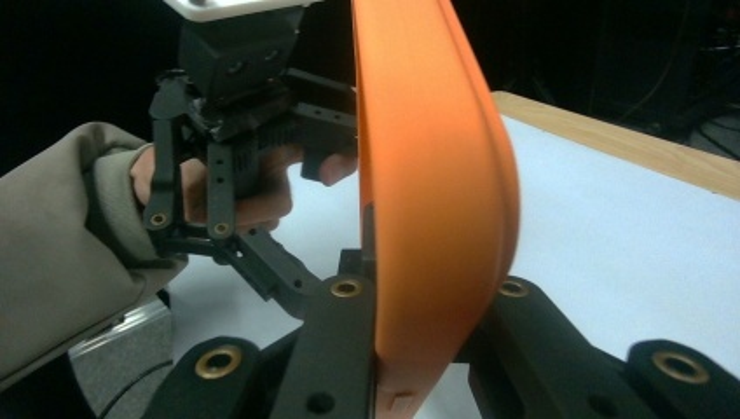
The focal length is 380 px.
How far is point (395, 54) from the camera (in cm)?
5.2
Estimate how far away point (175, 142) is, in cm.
16.3
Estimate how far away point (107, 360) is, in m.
1.207
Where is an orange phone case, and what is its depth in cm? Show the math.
Position in the image: (438, 168)
Opposite edges: (376, 208), (517, 200)
Span in the image = sqrt((517 - 376)^2 + (208 - 200)^2) = 141 px
Actual span: about 1.8 cm
Depth = focal length * actual span / span in the image = 380 * 1.8 / 141 = 4.9 cm
